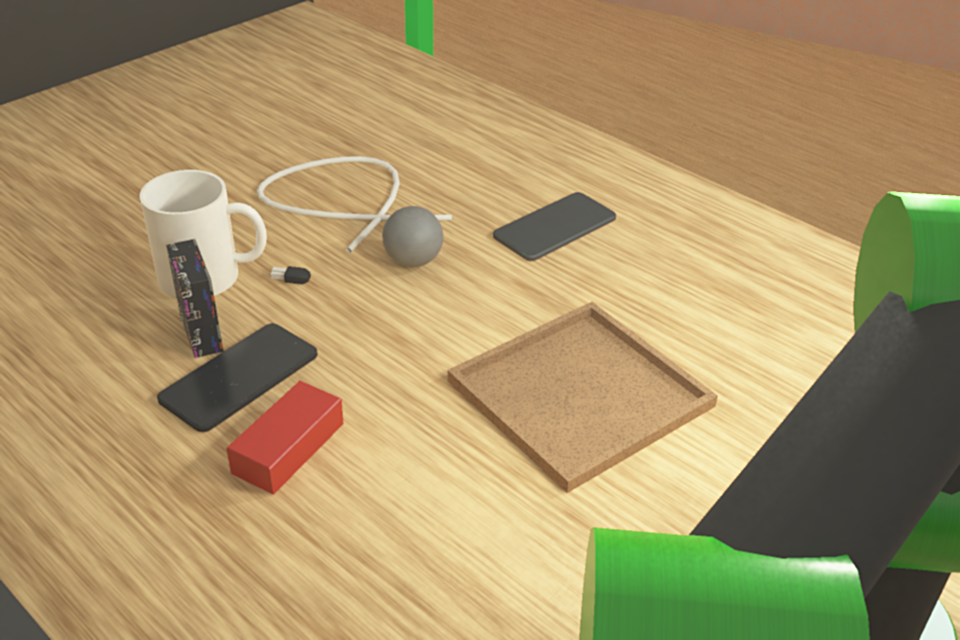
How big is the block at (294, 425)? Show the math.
Actual span ≈ 10.6 cm
Edges: (242, 478), (328, 393)
Span in pixels = sqrt((328 - 242)^2 + (478 - 393)^2) = 121 px
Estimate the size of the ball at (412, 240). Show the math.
Actual span ≈ 6.4 cm
Edges: (412, 206), (412, 266)
Span in pixels = 266 - 206 = 60 px
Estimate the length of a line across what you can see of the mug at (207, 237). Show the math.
Actual span ≈ 13.0 cm
Edges: (193, 170), (219, 292)
Span in pixels = sqrt((219 - 193)^2 + (292 - 170)^2) = 125 px
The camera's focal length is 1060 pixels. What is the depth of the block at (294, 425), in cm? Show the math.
Depth = focal length * actual span / span in pixels = 1060 * 10.6 / 121 = 92.9 cm
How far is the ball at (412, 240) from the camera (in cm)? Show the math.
Depth = focal length * actual span / span in pixels = 1060 * 6.4 / 60 = 113.1 cm
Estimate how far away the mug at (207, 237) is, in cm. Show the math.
Depth = focal length * actual span / span in pixels = 1060 * 13.0 / 125 = 110.2 cm
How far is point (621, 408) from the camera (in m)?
0.988
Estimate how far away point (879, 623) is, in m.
0.712
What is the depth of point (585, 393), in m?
1.003
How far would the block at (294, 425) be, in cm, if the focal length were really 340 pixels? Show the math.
Depth = focal length * actual span / span in pixels = 340 * 10.6 / 121 = 29.8 cm
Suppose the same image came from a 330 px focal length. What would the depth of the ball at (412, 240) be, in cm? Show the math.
Depth = focal length * actual span / span in pixels = 330 * 6.4 / 60 = 35.2 cm
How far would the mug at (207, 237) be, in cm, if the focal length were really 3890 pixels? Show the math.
Depth = focal length * actual span / span in pixels = 3890 * 13.0 / 125 = 404.6 cm
